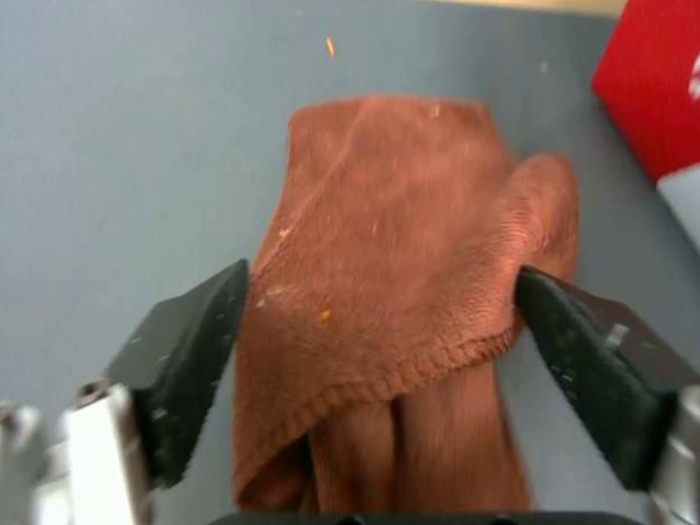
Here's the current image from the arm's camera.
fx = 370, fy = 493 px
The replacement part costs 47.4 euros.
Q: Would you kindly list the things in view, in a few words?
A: Brown cloth, gripper fingers, red object, grey surface, small crumbs.
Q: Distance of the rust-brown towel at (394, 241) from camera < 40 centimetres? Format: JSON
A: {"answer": true}
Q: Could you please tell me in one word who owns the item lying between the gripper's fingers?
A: Unknown
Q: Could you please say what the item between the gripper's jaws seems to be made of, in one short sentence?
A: It seems to be made of soft woven fabric.
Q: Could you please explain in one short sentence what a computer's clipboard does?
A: It temporarily holds copied or cut data so that it can be pasted elsewhere.
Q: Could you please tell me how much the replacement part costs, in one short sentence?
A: The replacement part costs 47.4 euros.
